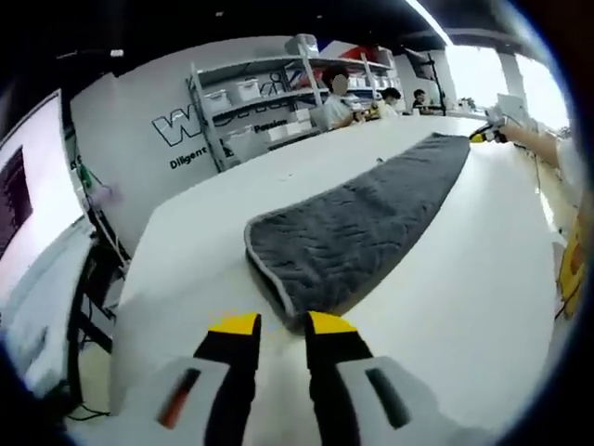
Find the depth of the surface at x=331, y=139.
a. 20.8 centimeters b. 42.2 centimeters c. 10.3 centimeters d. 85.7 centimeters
d.
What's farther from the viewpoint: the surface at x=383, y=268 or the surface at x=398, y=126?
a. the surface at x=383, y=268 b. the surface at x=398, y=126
b.
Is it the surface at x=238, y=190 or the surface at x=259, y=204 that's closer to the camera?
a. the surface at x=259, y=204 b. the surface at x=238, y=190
a.
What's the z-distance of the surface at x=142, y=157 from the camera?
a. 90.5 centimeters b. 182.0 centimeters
b.
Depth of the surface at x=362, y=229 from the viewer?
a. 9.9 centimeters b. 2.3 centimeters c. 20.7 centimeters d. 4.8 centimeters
c.
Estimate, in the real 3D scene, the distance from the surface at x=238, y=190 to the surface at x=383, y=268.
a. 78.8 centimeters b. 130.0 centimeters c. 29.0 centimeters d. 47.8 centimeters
d.
